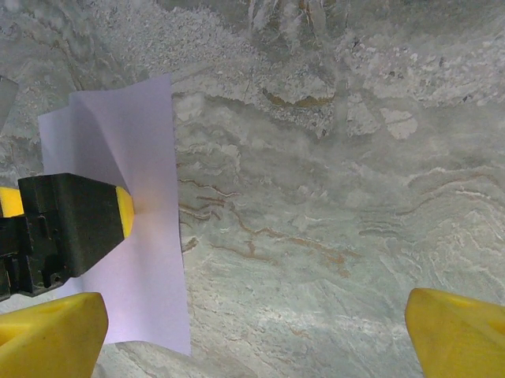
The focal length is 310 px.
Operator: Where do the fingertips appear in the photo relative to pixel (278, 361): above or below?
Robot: above
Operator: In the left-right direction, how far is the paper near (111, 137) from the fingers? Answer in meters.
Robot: 0.113 metres left
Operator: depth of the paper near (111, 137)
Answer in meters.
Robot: 0.244 metres
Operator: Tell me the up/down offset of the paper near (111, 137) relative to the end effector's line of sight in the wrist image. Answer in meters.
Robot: 0.005 metres up
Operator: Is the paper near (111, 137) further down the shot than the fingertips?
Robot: no
